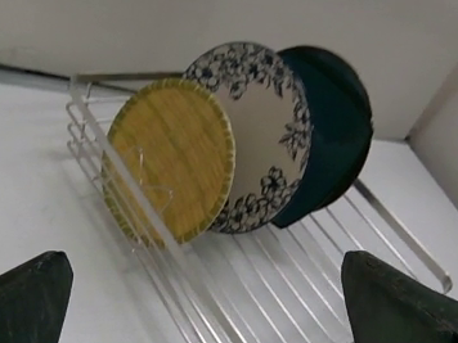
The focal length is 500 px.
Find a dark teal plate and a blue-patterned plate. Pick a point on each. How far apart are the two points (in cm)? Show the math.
Dark teal plate: pixel (336, 91), depth ≈ 59.4 cm
Blue-patterned plate: pixel (261, 95), depth ≈ 55.1 cm
Difference in the image plane ≈ 9.3 cm
Depth difference = 59.4 - 55.1 = 4.3 cm
Straight-line distance = √(difference in the image plane² + depth difference²) = √(9.3² + 4.3²) = 10.2 cm
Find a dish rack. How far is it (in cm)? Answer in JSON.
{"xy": [252, 299], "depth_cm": 58.2}
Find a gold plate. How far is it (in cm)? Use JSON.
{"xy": [170, 134], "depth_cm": 53.0}
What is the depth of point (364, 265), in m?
0.13
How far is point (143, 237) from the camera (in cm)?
54.4
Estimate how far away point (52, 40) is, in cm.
67.9
